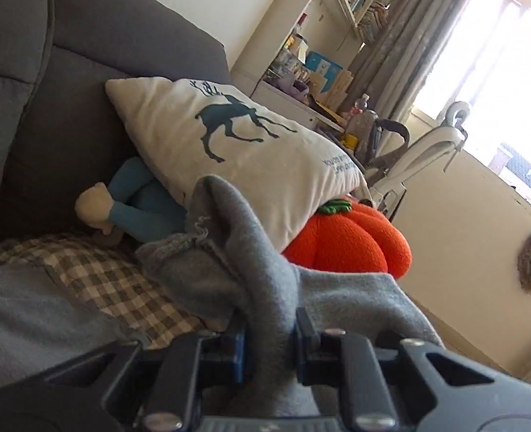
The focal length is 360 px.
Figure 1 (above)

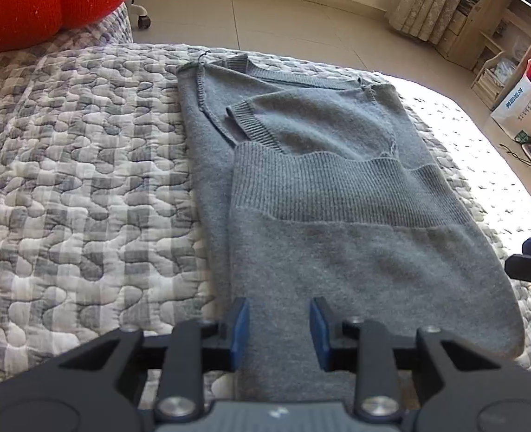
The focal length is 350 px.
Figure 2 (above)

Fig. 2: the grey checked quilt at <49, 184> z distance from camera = 22.5 cm
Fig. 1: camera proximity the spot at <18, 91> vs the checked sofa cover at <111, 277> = The spot at <18, 91>
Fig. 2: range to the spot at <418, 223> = 24.9 cm
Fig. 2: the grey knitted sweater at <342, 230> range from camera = 22.4 cm
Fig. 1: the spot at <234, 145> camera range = 53.7 cm
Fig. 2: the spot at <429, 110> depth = 44.6 cm
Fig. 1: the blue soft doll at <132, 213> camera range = 50.8 cm
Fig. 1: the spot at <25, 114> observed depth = 40.8 cm
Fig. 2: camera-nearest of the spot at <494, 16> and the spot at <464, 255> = The spot at <464, 255>
